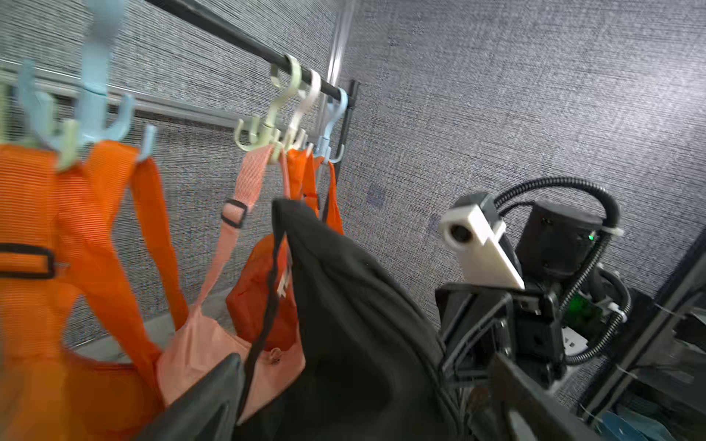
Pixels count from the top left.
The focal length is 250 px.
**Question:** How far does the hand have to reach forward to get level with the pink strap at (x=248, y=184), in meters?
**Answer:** about 0.241 m

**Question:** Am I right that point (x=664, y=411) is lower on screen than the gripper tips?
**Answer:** yes

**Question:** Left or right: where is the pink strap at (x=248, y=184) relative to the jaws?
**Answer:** left

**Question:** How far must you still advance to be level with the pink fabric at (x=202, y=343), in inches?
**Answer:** about 6.3 in

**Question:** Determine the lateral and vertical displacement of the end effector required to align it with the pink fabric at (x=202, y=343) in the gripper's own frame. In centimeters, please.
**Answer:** left: 20.9 cm, down: 18.9 cm

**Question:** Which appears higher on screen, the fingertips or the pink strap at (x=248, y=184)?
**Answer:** the pink strap at (x=248, y=184)

